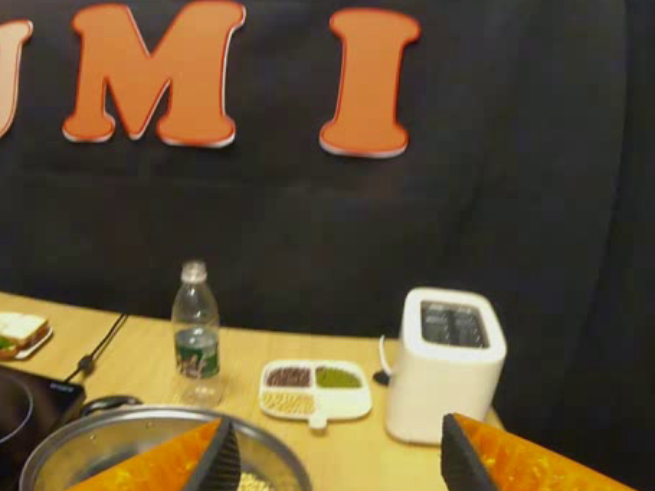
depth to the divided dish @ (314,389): 60 cm.
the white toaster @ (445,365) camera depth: 44 cm.
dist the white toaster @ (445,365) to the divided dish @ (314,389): 22 cm.
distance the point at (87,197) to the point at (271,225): 37 cm.
